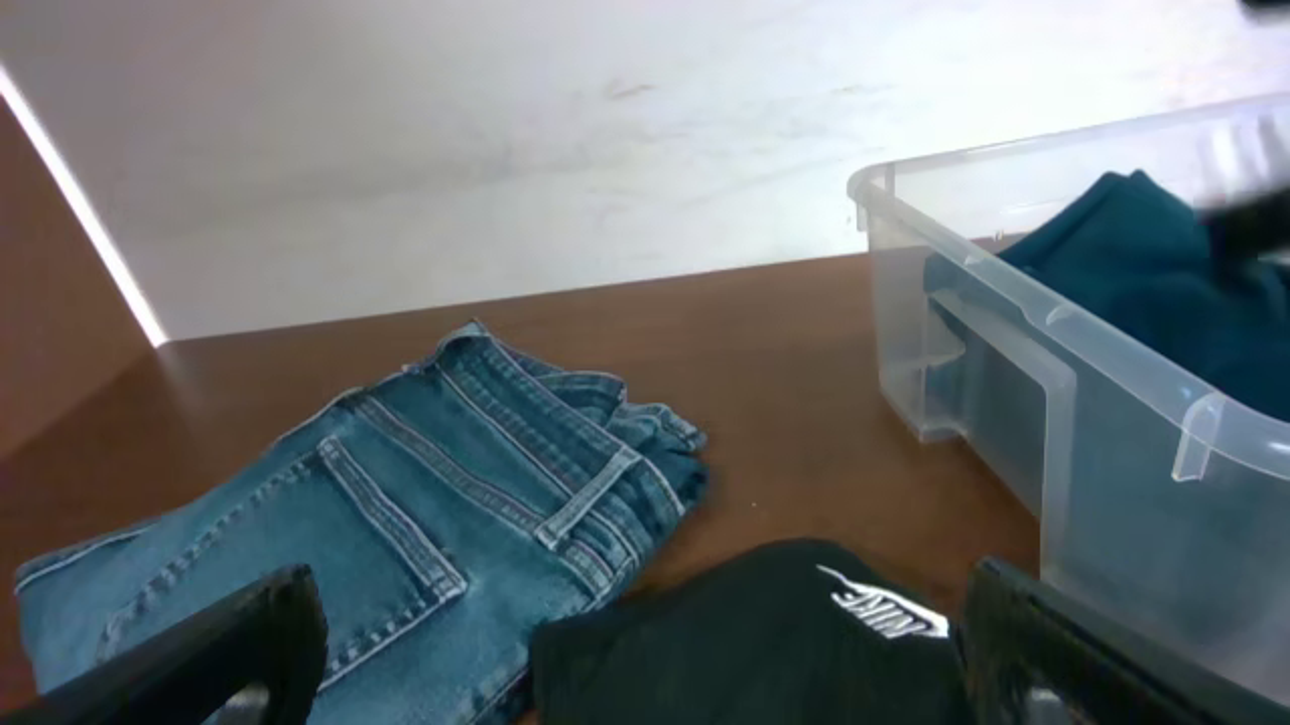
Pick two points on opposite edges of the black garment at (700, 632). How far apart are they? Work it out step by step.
Physical span ≈ 14.8 cm
Opposite edges: (536, 634), (945, 630)
Span in the image = √((945 - 536)² + (634 - 630)²) = 409 px
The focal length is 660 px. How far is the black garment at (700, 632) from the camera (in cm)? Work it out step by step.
Distance from the camera = focal length · physical span / span in the image = 660 · 14.8 / 409 = 23.9 cm
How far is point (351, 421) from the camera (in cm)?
38.0
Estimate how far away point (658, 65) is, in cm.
53.7
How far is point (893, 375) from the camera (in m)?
0.384
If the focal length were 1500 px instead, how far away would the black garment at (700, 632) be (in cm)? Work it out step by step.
Distance from the camera = focal length · physical span / span in the image = 1500 · 14.8 / 409 = 54.3 cm
